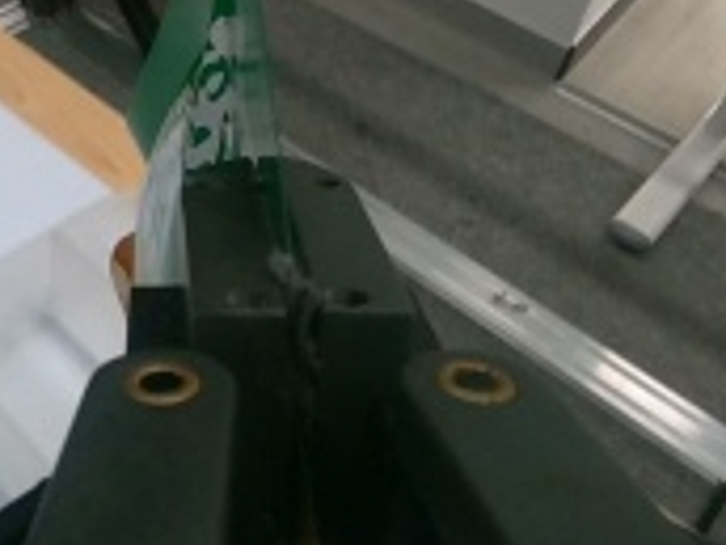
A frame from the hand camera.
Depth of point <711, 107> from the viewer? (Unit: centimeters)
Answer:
173.4 centimeters.
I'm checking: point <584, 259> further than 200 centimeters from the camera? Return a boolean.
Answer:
False
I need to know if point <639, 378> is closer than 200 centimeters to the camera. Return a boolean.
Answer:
True
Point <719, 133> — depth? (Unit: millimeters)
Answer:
1718 millimeters.
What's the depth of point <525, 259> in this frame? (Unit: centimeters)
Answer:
150.4 centimeters.
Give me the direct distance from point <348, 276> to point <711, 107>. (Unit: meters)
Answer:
1.777 meters.
